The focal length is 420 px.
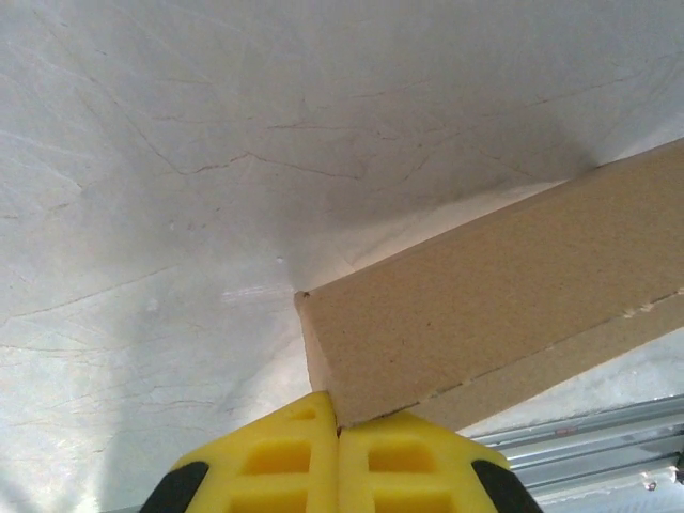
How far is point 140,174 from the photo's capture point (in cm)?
20.5

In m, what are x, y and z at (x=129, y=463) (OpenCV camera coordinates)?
(-0.136, 0.135, 0.274)

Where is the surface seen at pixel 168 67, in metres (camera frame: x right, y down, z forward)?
(-0.076, -0.086, 0.189)

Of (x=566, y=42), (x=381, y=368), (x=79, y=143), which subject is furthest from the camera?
(x=566, y=42)

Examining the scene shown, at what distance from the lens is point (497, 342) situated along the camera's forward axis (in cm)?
9.1

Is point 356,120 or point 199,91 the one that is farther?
point 356,120

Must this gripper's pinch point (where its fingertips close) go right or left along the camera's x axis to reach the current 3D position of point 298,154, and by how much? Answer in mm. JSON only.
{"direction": "left", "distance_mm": 20}

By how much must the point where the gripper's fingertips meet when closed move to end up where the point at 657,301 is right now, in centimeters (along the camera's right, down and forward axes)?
(7.2, -2.5, 0.1)

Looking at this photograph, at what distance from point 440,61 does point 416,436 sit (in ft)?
0.65

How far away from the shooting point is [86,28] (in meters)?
0.18

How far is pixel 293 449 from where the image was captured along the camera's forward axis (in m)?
0.07

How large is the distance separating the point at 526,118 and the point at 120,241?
23.1 cm

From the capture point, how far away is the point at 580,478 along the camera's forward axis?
0.39m

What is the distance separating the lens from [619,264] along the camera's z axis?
0.347 ft

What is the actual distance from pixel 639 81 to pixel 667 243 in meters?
0.19

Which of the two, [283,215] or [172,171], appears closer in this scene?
[172,171]

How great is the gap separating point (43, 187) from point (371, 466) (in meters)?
0.21

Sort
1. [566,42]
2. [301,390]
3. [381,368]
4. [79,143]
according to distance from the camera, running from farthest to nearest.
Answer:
[301,390]
[566,42]
[79,143]
[381,368]

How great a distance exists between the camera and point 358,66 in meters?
0.21

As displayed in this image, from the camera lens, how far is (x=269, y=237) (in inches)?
9.15

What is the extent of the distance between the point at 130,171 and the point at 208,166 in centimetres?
3.7

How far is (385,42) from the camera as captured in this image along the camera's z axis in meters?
0.20

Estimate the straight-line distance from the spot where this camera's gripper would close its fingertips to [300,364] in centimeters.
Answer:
18.3

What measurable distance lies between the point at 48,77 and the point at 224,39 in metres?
0.08

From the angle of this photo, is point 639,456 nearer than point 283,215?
No

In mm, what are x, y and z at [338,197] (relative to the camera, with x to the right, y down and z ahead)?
(1, -33, 231)

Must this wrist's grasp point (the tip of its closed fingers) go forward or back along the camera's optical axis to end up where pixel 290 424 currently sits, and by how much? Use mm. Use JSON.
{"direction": "back", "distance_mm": 18}
